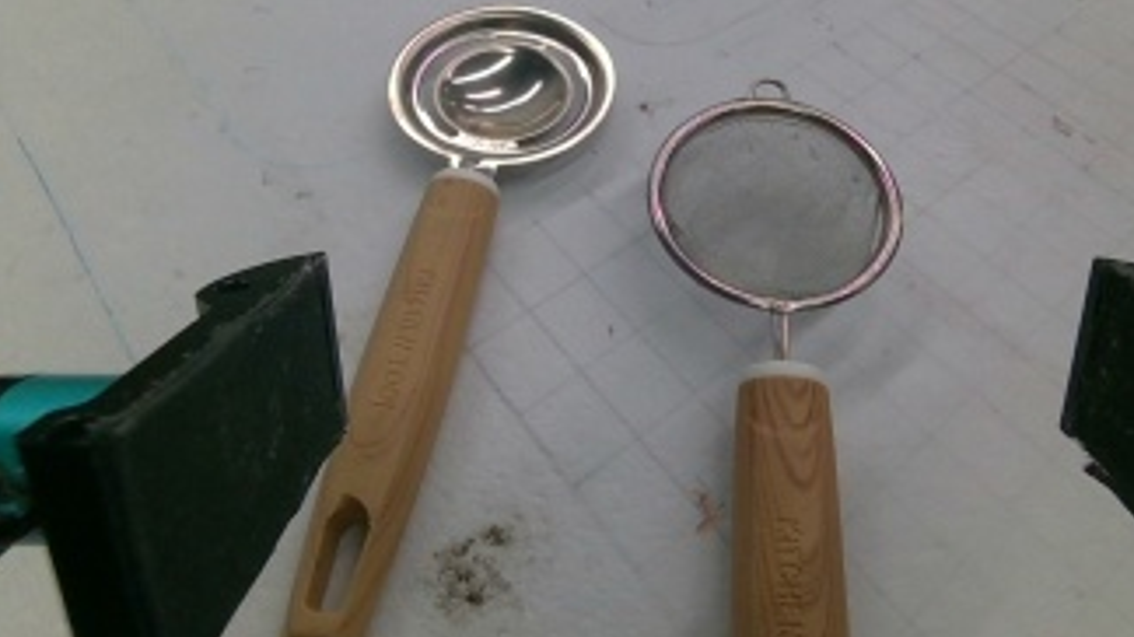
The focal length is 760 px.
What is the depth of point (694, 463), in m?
0.188
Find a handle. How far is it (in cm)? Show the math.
Location: (789, 530)
Opposite edges: (736, 514), (838, 514)
Size in pixels = 838 - 736 = 102 px
Physical size ~ 2.1 cm
Distance from the camera = focal length * physical size / size in pixels = 760 * 2.1 / 102 = 15.6 cm
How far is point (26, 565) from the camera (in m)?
0.169
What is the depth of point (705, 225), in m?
0.232
